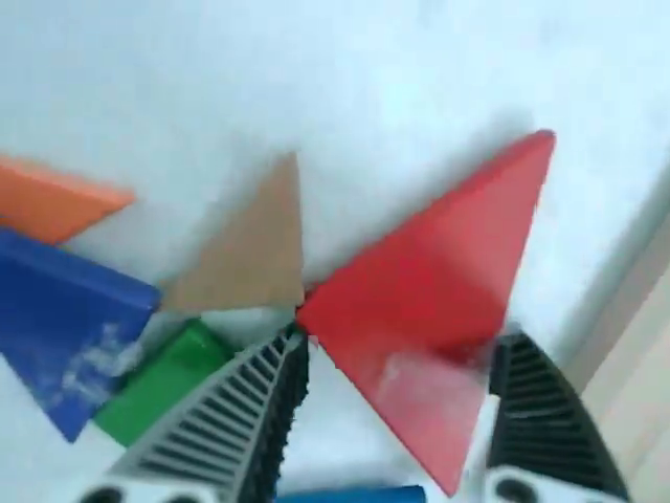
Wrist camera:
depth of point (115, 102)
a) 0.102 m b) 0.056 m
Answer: a)
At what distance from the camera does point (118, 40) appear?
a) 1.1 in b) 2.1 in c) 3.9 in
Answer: c)
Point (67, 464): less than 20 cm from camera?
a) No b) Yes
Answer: b)
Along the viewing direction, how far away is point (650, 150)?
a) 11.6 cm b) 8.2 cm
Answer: a)
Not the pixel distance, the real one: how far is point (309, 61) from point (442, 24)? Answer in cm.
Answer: 3.0 cm
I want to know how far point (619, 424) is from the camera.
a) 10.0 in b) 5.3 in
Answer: b)
